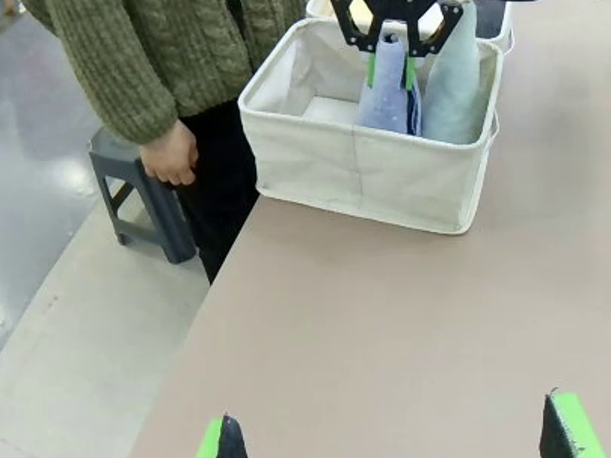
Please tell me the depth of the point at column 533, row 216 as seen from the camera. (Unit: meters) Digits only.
0.643
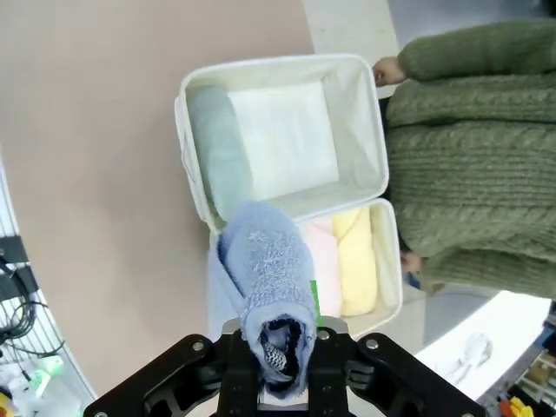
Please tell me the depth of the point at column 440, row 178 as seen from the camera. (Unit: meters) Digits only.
0.452
